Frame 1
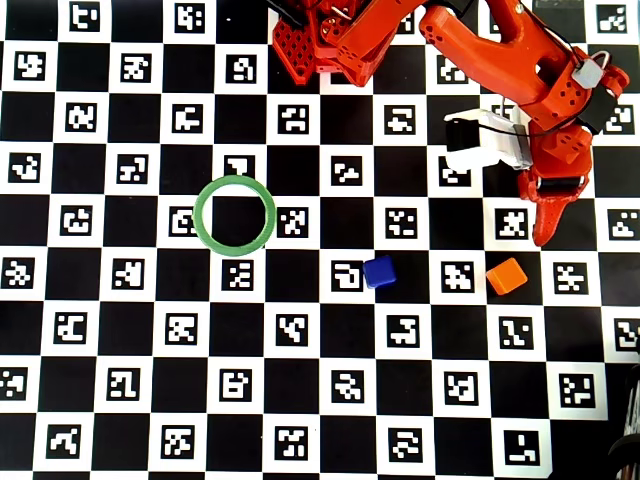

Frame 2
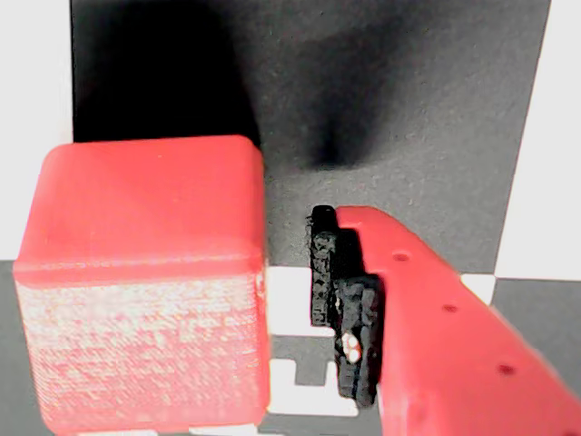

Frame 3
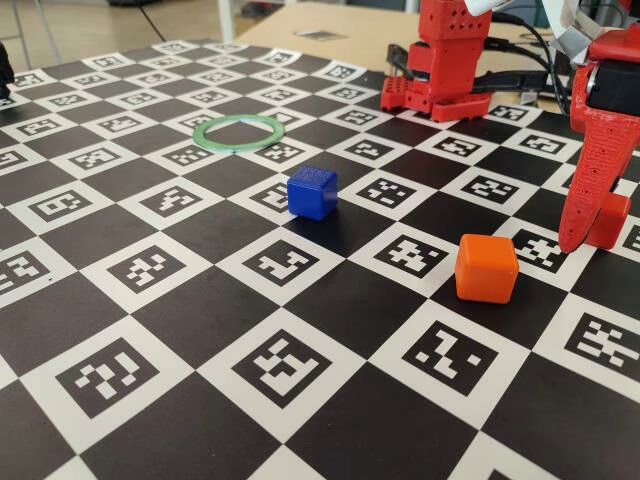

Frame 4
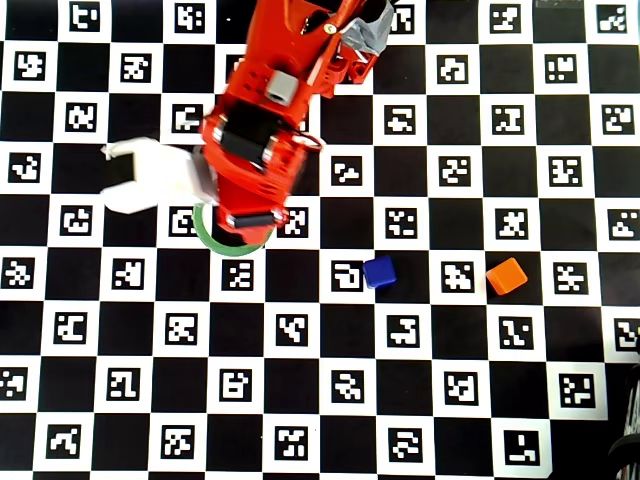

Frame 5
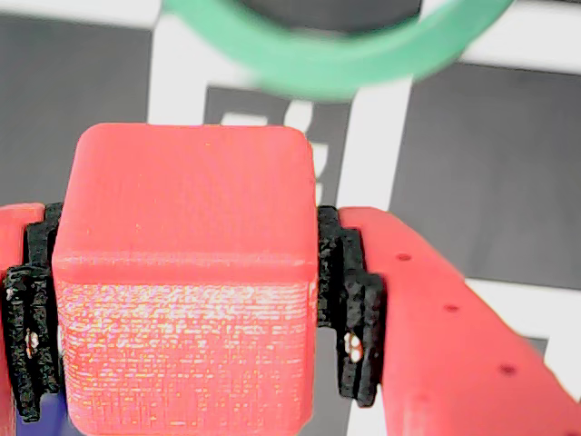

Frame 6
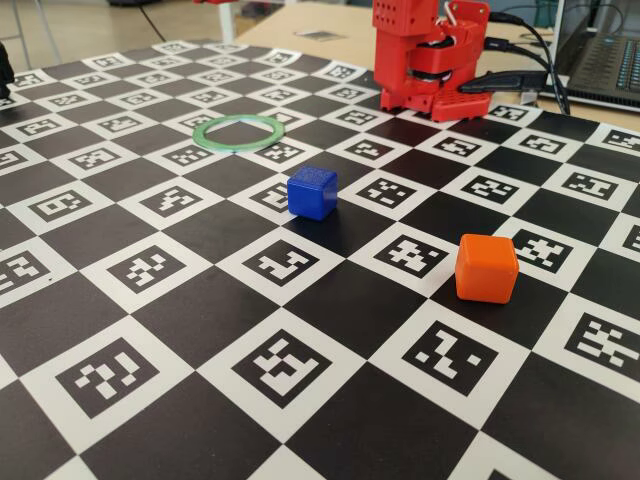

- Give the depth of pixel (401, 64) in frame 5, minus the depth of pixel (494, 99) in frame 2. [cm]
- 10.0 centimeters.
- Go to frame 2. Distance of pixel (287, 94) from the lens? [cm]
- 6.5 centimeters.
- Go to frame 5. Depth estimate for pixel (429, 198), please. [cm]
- 18.1 centimeters.
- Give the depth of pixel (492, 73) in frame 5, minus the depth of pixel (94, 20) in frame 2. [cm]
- 10.5 centimeters.
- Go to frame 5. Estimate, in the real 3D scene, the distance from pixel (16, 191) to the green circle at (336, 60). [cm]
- 10.9 centimeters.
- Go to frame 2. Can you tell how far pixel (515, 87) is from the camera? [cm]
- 6.5 centimeters.
